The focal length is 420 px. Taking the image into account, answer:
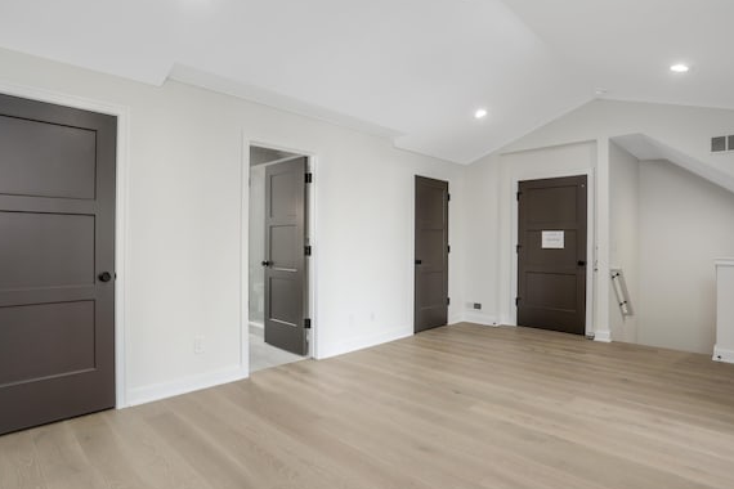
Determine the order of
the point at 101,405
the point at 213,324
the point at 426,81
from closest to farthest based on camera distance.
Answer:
the point at 101,405, the point at 213,324, the point at 426,81

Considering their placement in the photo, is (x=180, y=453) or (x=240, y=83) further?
(x=240, y=83)

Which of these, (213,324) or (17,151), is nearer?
(17,151)

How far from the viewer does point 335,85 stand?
13.2 feet

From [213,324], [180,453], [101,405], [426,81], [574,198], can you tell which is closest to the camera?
[180,453]

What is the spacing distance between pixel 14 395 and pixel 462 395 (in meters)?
3.27

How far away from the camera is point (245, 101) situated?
3.94m

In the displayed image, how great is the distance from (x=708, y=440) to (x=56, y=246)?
4.60 m

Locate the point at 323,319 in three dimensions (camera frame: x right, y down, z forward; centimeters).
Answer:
(-48, 84, 467)

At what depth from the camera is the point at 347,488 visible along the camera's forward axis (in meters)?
2.19

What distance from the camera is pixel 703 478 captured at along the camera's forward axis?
7.64 ft

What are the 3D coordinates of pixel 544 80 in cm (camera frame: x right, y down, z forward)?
(205, -191, 493)

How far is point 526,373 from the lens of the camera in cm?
418

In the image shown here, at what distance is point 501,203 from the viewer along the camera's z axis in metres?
6.60

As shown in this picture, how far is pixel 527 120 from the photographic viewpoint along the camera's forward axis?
5.93m

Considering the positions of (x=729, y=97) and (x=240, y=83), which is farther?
(x=729, y=97)

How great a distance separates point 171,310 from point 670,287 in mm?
6899

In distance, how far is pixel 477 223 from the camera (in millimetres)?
6786

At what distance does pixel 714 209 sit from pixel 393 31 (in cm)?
547

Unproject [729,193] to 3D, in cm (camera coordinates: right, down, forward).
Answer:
(499, -70, 588)

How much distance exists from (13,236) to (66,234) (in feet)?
0.96

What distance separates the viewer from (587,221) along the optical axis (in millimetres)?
5853

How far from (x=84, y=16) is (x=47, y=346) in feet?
7.28
